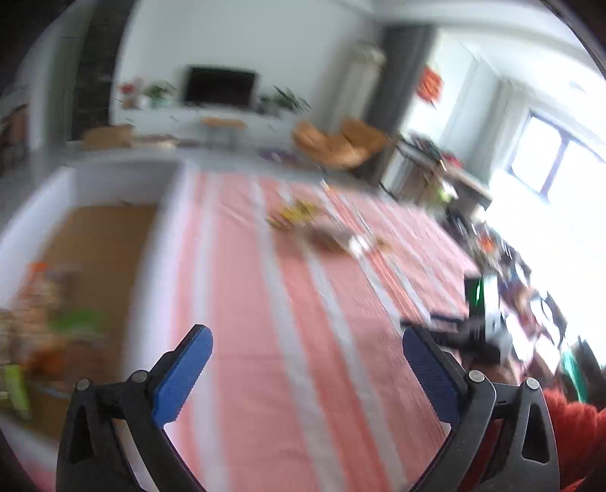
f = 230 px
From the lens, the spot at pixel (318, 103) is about 2.484 m away.
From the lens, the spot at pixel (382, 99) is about 2.137 m away.
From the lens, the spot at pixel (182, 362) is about 0.078 m away.
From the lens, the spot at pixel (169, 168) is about 0.356 m away.
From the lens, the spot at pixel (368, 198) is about 0.746 m away.
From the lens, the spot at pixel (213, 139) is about 2.255 m away.
